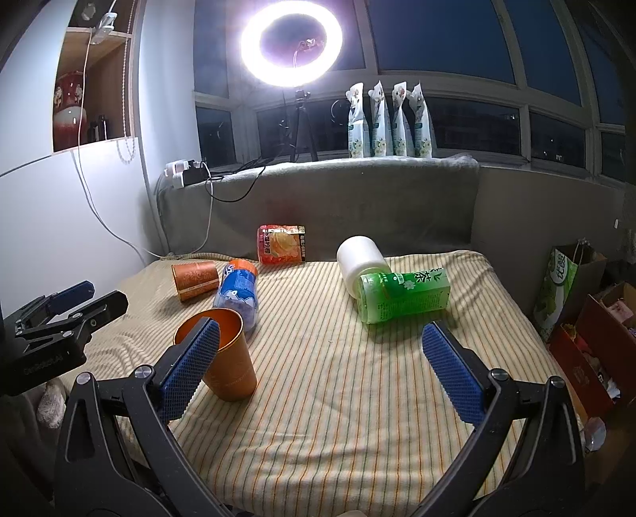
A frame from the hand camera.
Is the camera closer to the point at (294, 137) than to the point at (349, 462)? No.
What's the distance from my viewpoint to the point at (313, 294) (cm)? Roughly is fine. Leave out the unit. 40
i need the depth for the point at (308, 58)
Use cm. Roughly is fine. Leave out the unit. 49
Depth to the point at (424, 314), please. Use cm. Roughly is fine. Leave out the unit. 31
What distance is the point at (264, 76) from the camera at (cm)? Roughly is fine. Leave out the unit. 51
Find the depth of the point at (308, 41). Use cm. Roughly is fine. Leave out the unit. 47
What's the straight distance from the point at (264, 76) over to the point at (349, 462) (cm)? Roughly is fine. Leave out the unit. 74
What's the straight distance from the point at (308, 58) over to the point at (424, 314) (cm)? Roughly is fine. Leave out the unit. 64
